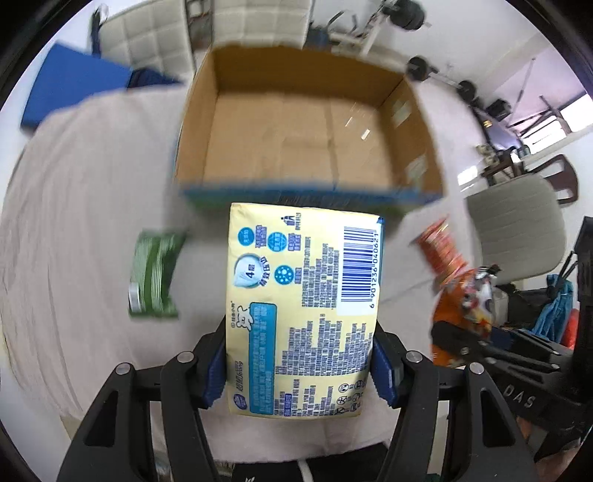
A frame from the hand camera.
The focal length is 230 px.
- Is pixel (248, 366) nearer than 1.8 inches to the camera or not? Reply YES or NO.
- NO
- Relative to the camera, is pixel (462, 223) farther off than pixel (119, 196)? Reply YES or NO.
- YES
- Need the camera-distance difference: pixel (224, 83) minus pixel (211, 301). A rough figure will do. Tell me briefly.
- Around 2 inches deeper.
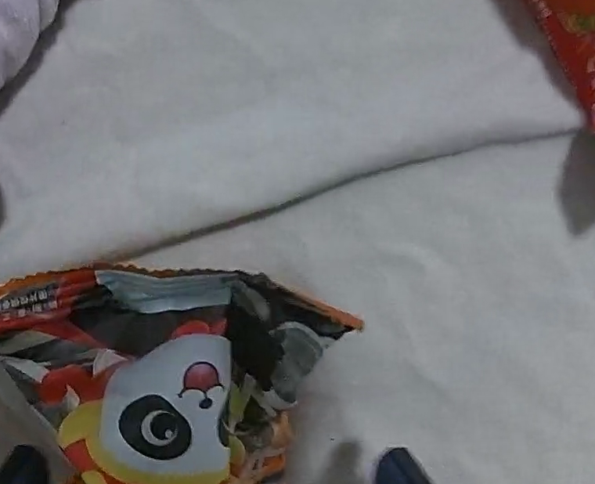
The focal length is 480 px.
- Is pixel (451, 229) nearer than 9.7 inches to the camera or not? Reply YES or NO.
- YES
